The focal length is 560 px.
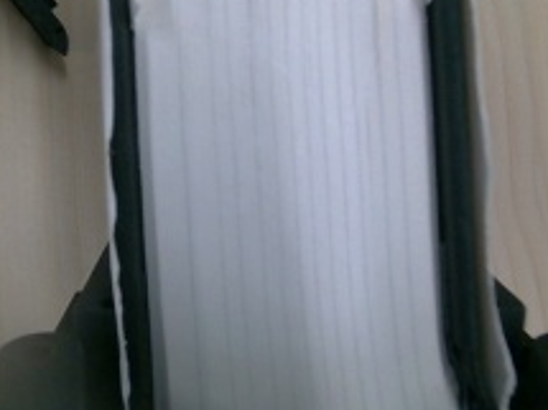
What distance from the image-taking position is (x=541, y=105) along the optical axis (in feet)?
0.970

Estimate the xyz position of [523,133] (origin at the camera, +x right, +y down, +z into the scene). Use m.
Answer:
(0.125, -0.036, 0.292)

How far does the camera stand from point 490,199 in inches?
11.24

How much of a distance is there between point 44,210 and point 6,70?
0.073 metres

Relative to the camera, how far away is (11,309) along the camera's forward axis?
250 mm

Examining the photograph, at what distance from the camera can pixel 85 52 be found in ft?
0.888

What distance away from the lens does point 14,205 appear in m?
0.256

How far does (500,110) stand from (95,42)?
20.7 cm

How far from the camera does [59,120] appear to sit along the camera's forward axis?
265 millimetres

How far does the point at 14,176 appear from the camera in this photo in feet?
0.848

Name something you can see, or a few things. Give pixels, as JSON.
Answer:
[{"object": "book", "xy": [296, 205]}]

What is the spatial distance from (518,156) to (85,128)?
216 millimetres

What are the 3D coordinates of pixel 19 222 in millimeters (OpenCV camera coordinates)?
(-122, 9, 256)

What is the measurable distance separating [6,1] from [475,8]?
0.782ft

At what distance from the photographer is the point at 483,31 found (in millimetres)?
297
